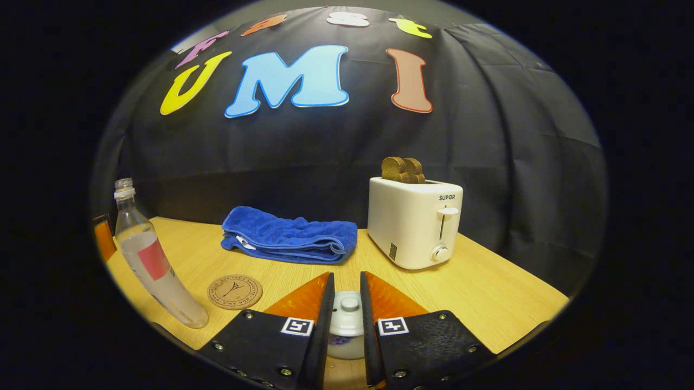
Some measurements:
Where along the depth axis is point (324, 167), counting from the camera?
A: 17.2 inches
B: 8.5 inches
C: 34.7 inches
A
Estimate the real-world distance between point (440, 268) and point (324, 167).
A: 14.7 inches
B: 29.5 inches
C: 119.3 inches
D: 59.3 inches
A
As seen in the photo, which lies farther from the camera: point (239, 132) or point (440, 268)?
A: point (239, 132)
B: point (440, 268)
A
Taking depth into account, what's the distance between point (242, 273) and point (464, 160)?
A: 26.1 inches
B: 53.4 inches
A
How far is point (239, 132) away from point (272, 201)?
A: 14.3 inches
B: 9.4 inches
B
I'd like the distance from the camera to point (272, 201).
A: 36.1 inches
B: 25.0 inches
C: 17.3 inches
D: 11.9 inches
C
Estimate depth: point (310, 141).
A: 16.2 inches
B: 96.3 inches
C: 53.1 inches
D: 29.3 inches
A
